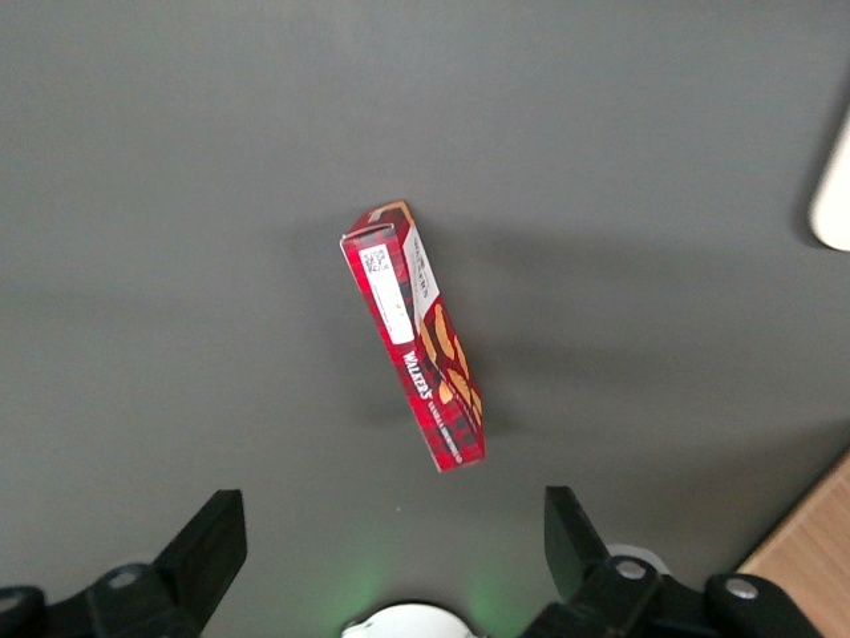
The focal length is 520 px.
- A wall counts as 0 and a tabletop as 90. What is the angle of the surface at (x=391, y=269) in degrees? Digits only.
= 77
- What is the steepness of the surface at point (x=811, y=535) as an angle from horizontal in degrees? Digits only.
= 88
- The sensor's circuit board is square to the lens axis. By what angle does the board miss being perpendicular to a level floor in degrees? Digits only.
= 67
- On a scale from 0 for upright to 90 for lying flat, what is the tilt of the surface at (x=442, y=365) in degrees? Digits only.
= 2
